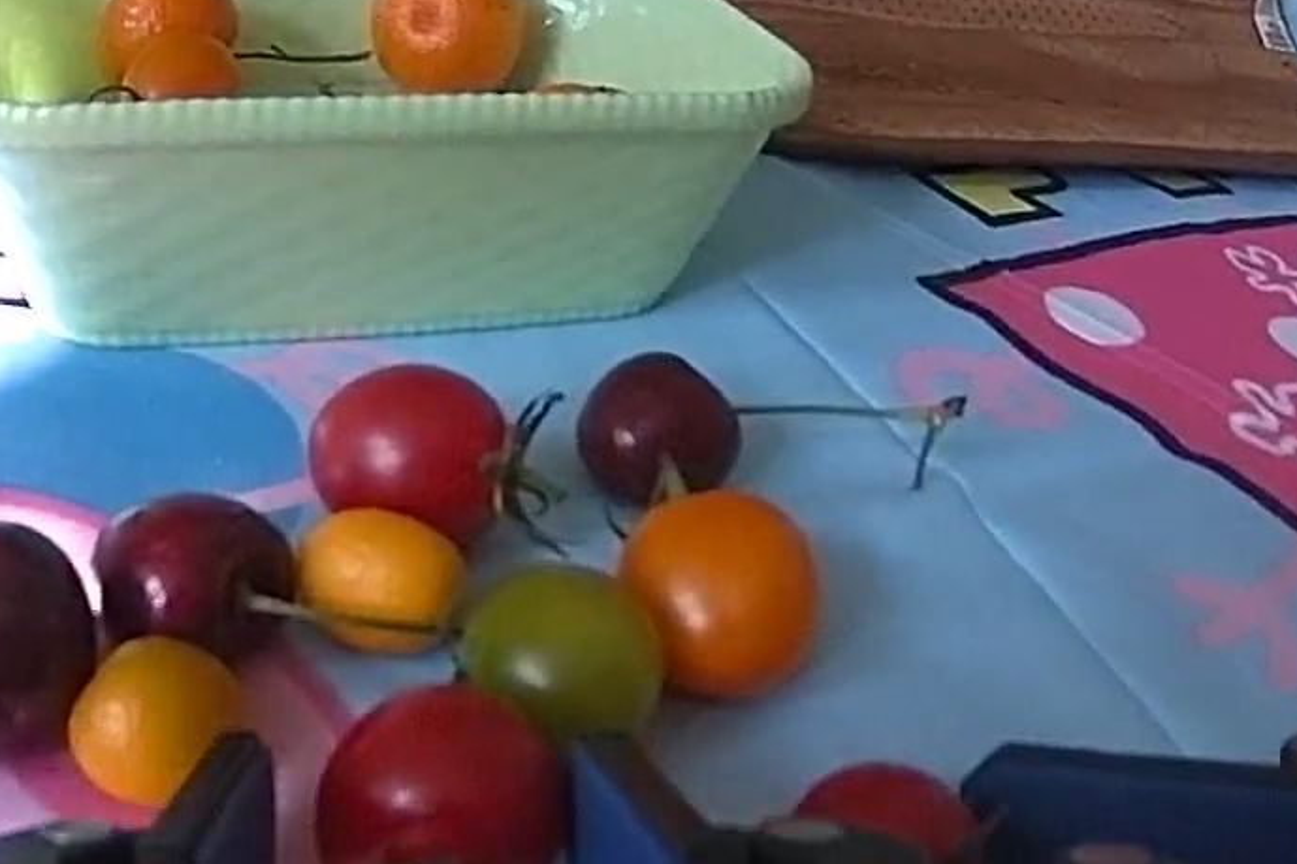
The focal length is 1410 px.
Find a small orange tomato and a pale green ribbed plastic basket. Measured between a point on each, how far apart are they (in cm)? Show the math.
Small orange tomato: at (714, 561), depth ≈ 19.0 cm
Pale green ribbed plastic basket: at (296, 204), depth ≈ 24.0 cm
Gap in the image plane ≈ 8.5 cm
Depth gap = 24.0 − 19.0 = 5.0 cm
Total distance = √(gap in the image plane² + depth gap²) = √(8.5² + 5.0²) = 9.9 cm
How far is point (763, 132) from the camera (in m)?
0.26
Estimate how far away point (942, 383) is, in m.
0.28
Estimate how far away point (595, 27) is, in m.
0.36
